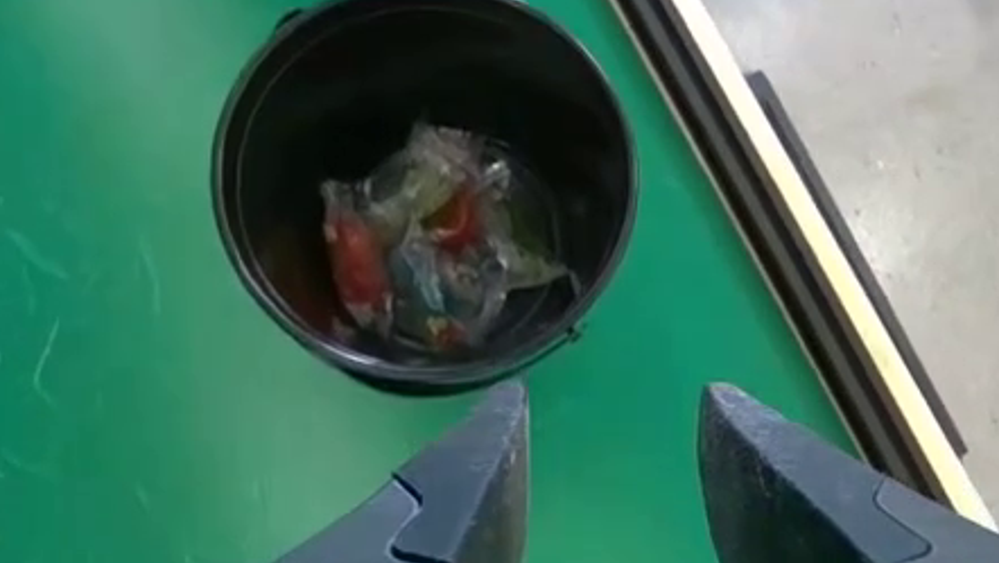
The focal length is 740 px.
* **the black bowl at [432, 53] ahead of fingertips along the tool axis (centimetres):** 22.2
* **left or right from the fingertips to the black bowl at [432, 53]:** left
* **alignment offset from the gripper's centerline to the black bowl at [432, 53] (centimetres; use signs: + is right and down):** [-6.4, -4.5]
